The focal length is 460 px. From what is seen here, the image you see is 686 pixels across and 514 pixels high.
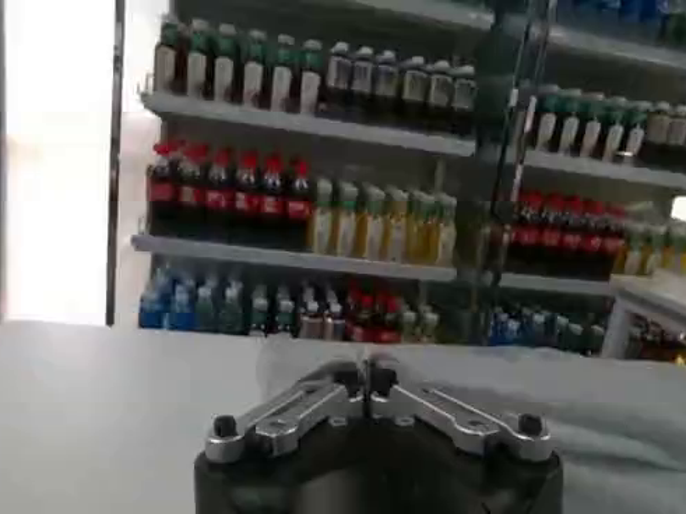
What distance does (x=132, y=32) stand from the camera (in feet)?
3.359

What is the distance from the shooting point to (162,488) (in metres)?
0.272

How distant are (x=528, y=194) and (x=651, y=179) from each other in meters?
0.364

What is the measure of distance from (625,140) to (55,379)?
5.042 ft

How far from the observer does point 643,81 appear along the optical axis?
4.972ft

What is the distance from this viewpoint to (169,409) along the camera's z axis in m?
0.347

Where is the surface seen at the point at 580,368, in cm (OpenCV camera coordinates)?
(27.9, 13.1, 54.5)

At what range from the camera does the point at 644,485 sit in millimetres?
343

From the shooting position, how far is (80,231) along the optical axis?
67.14 inches

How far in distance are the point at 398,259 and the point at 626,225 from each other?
0.729m

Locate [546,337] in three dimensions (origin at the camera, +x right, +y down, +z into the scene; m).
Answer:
(0.623, 0.246, 1.419)

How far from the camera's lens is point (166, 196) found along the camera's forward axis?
3.809 ft

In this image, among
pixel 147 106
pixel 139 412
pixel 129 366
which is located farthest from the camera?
pixel 147 106

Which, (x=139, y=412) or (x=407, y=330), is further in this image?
(x=407, y=330)

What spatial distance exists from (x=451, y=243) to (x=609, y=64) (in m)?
0.743

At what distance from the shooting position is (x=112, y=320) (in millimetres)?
1109

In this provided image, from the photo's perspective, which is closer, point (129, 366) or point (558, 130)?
point (129, 366)

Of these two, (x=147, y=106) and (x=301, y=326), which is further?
(x=301, y=326)

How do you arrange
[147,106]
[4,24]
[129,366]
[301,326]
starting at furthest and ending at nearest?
[4,24] > [301,326] > [147,106] > [129,366]

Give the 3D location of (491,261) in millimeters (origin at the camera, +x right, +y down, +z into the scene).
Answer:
(386, 13, 1213)

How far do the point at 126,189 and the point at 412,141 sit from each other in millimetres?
749

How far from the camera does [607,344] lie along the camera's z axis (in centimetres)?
127.3

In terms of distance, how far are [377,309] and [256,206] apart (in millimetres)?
450
